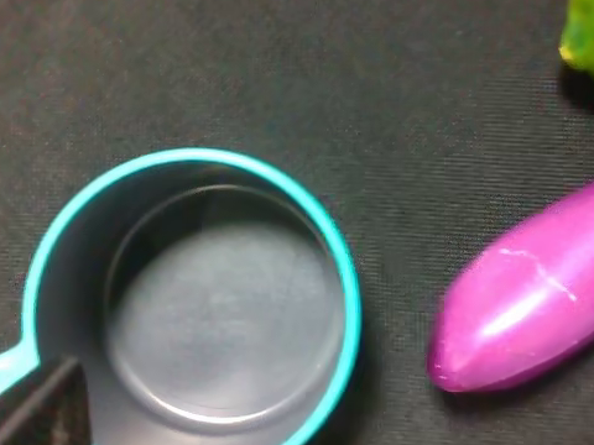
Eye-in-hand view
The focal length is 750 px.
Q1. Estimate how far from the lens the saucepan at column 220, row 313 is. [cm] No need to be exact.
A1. approx. 31cm

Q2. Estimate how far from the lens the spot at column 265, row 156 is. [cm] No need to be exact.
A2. approx. 31cm

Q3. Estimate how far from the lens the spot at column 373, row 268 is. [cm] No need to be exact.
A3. approx. 31cm

